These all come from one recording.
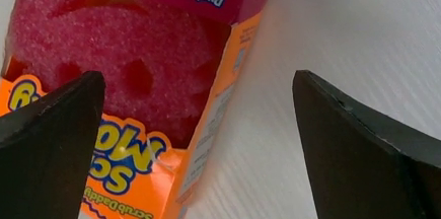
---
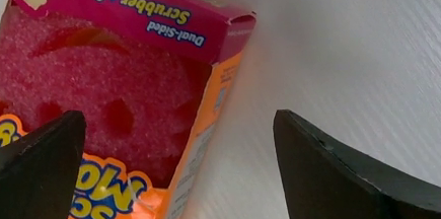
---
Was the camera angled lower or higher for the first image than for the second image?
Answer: lower
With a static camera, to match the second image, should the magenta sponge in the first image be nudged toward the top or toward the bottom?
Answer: toward the bottom
